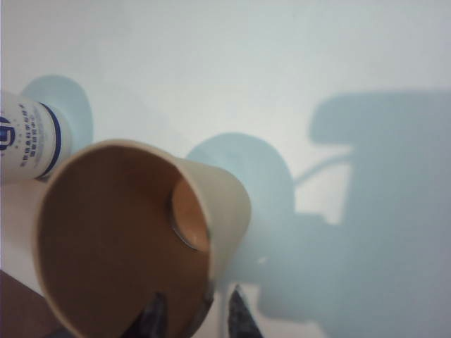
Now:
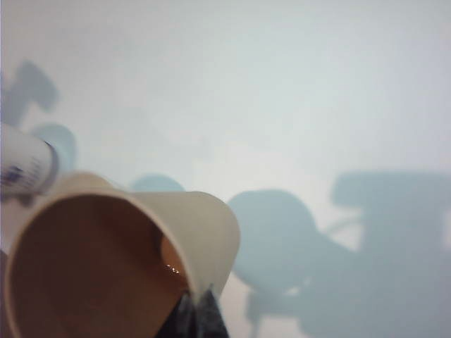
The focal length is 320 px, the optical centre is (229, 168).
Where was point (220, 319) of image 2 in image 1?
on the gripper
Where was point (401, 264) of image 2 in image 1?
[366, 150]
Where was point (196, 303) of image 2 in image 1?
on the gripper
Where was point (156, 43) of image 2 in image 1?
out of view
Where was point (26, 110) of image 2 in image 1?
out of view
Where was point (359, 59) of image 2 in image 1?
out of view
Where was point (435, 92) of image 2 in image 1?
out of view
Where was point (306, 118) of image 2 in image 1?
out of view
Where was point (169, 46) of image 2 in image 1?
out of view
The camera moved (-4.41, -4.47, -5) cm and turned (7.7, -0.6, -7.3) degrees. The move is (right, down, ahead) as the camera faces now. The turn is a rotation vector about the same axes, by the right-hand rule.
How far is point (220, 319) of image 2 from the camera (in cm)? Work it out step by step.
Same point in image 1: it moves with the camera, so can't triangulate
Depth by eye ≈ 8.3 cm
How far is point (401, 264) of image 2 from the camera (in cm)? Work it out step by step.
Same point in image 1: (366, 150)
Lens distortion: small
Corrected for the turn = (366, 150) rotated by (-7.7, 0.6, 7.3) degrees = (369, 211)
Shift in y = 211 - 264 = -53 px
Pixels from centre = 211 - 168 = 43 px
Depth = (focal length · move down - pixels from centre · move ahead) / shift = (320 · (-4.47) - 43 · (-5)) / (-53) = (-1430.4 - (-215)) / (-53) = -1215.4 / (-53) = 22.9 cm
